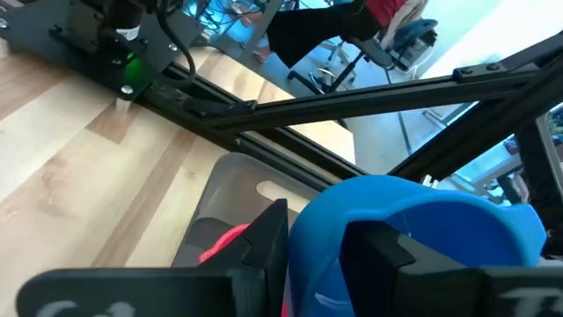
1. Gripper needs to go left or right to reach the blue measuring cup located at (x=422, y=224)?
Looks like right.
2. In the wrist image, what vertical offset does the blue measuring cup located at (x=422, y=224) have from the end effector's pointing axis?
About 0.3 cm down.
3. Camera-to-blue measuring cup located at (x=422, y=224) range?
Approximately 10.7 cm.
